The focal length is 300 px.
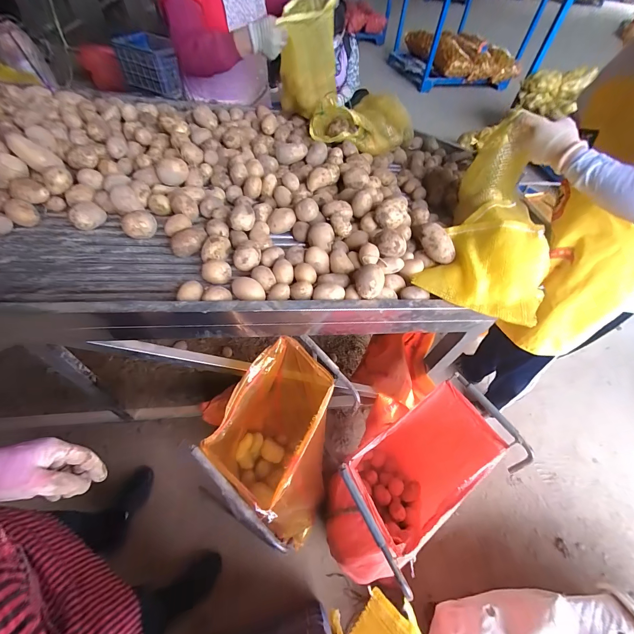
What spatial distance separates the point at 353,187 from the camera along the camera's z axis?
0.868 m

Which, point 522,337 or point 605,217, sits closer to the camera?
point 605,217

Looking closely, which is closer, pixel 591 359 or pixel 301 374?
pixel 301 374

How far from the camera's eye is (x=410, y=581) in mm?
1056

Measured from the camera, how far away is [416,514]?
885 mm

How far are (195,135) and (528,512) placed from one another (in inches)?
73.48

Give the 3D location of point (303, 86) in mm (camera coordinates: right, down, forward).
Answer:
(-46, -792, 1025)

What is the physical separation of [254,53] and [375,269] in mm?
867

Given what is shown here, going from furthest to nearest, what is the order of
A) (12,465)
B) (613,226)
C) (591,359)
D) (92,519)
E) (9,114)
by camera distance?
(591,359) > (92,519) > (9,114) > (613,226) > (12,465)

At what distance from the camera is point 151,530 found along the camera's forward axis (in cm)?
108.9

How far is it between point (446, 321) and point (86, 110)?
1.311 metres

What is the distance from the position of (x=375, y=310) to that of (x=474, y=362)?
1064mm

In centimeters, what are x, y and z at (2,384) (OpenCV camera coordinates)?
(-146.8, 31.6, 139.3)

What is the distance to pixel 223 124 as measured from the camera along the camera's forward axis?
108.7 centimetres

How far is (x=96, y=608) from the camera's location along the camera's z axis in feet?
1.627

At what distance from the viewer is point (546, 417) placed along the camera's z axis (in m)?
1.436

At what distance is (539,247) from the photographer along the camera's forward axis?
0.682 meters

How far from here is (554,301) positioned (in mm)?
836

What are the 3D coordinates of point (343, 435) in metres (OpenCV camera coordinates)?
(0.123, 0.538, 1.357)

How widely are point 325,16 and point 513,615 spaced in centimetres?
185.2

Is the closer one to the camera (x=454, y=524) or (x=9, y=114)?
(x=9, y=114)

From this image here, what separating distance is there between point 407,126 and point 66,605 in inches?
58.00

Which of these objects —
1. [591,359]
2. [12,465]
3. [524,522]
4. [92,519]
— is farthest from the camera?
[591,359]
